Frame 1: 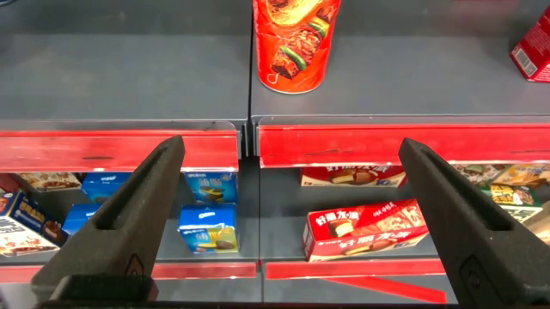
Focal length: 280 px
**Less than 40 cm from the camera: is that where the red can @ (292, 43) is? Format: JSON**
{"result": true}

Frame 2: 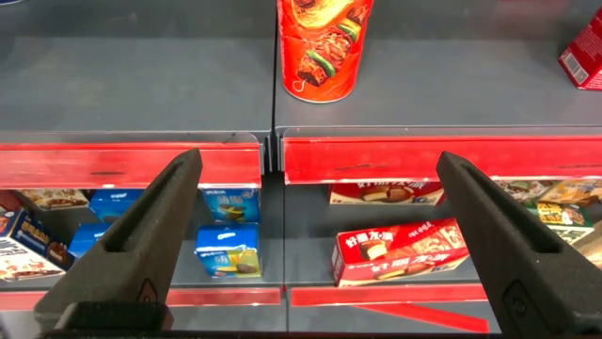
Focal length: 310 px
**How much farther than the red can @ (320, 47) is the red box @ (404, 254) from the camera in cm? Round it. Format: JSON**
{"result_cm": 27}

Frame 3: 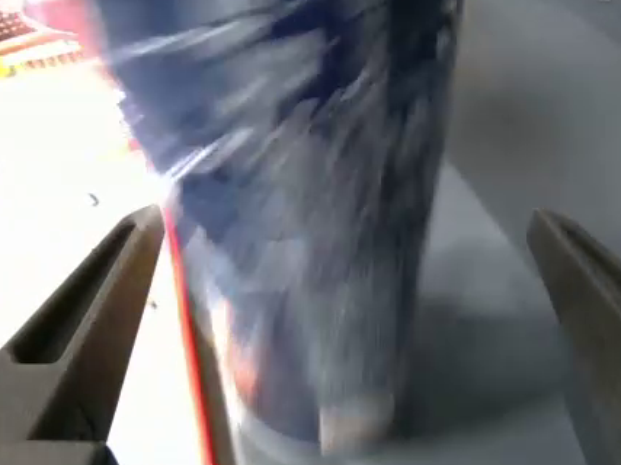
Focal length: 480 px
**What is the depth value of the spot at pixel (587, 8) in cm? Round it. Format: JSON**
{"result_cm": 34}

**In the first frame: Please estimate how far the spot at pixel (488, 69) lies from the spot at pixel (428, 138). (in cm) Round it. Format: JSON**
{"result_cm": 11}

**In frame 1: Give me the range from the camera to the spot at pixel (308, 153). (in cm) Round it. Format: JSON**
{"result_cm": 26}

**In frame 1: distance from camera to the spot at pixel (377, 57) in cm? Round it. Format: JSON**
{"result_cm": 30}

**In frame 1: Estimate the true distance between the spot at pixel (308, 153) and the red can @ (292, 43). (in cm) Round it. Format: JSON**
{"result_cm": 10}

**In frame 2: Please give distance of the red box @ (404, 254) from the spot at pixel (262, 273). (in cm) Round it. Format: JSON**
{"result_cm": 26}

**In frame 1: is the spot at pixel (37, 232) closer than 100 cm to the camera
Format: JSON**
{"result": true}

